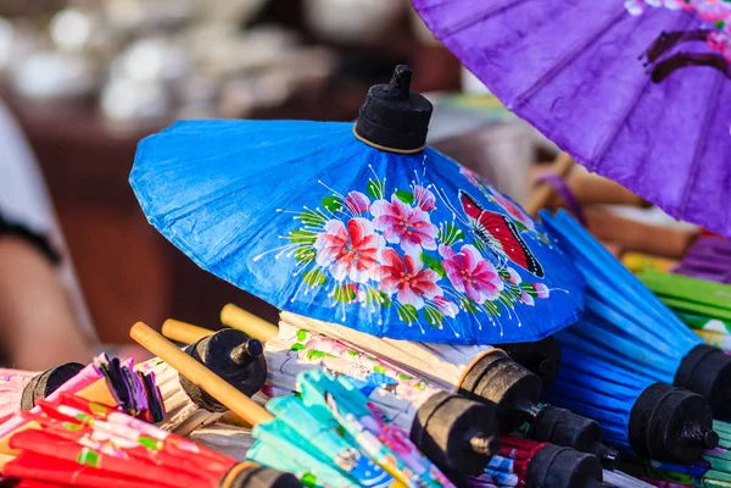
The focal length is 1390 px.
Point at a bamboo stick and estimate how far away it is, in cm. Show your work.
Pixel: (200, 375)
Opposite edges: (132, 327), (266, 421)
Apparent span = sqrt((266 - 132)^2 + (421 - 327)^2) = 164 px
Physical span ≈ 9.6 cm
Distance = focal length * physical span / apparent span = 1390 * 9.6 / 164 = 81.4 cm
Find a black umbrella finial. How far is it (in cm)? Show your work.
Pixel: (395, 116)
Opposite edges: (388, 150), (405, 65)
Apparent span = sqrt((405 - 388)^2 + (150 - 65)^2) = 87 px
Physical span ≈ 5.7 cm
Distance = focal length * physical span / apparent span = 1390 * 5.7 / 87 = 91.1 cm
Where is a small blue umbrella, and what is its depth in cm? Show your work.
Pixel: (357, 223)
Opposite edges: (138, 157), (580, 293)
Apparent span = sqrt((580 - 138)^2 + (293 - 157)^2) = 462 px
Physical span ≈ 29.3 cm
Distance = focal length * physical span / apparent span = 1390 * 29.3 / 462 = 88.2 cm
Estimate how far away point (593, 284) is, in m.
1.018
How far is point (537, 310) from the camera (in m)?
0.891
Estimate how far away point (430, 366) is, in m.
0.853
